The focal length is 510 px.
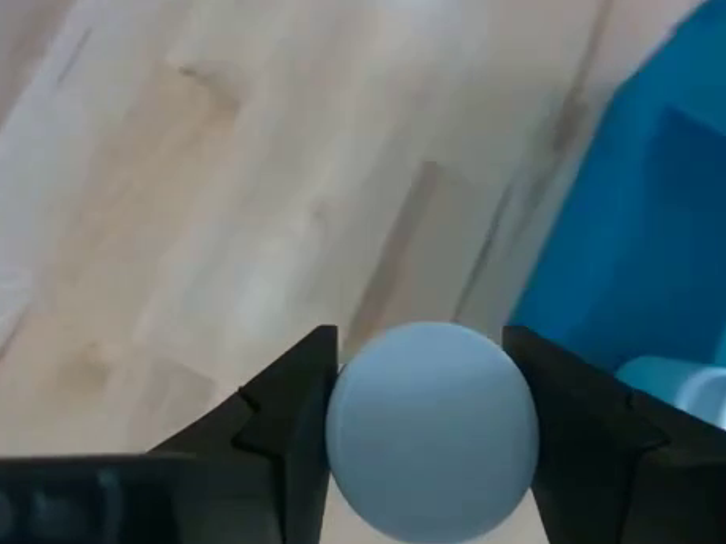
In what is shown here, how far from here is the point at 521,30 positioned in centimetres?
26.0

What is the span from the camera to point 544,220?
9.99 inches

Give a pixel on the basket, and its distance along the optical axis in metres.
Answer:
(718, 222), 0.262 metres

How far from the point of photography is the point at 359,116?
24.9 cm

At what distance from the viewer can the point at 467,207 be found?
25.1 cm

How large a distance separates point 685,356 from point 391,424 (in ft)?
0.783

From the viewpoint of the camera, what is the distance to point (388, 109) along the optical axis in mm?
250

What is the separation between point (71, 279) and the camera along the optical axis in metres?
0.231

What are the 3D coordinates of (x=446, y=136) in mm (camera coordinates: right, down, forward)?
(42, -67, 252)

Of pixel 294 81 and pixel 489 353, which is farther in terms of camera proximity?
pixel 294 81

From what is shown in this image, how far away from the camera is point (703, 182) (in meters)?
0.263

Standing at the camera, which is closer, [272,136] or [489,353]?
[489,353]

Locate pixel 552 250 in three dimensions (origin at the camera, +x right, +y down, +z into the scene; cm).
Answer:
(9.5, -1.1, 25.3)

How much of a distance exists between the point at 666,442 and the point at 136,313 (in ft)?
0.722

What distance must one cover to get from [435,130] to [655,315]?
0.146 meters

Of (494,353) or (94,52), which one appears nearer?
(494,353)

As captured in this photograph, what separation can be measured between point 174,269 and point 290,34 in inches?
4.93

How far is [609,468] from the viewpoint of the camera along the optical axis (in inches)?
2.59
